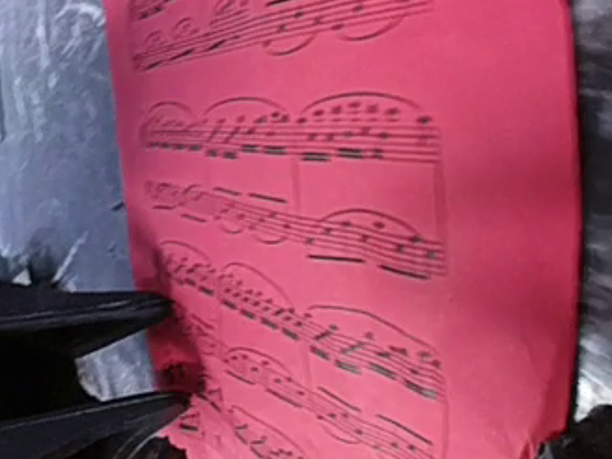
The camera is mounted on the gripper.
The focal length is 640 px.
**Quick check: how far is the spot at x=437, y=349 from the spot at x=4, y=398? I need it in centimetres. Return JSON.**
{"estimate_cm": 18.7}

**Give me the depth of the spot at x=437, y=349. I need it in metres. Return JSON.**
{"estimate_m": 0.115}

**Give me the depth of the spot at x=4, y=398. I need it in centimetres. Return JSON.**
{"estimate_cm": 22.8}

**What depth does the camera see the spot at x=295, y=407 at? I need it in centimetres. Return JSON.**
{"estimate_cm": 16.5}

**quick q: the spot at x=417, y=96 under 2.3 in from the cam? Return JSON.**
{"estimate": false}

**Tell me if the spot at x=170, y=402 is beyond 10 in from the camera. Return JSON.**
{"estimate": false}

